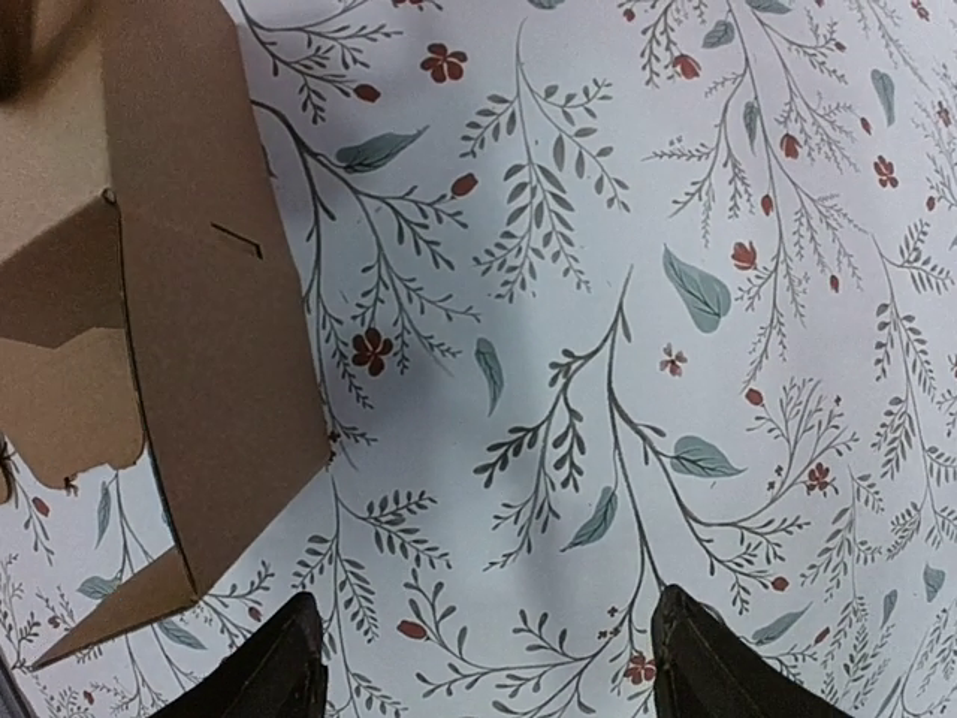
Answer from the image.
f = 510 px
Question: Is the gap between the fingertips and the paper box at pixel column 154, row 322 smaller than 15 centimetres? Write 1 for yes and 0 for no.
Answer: 1

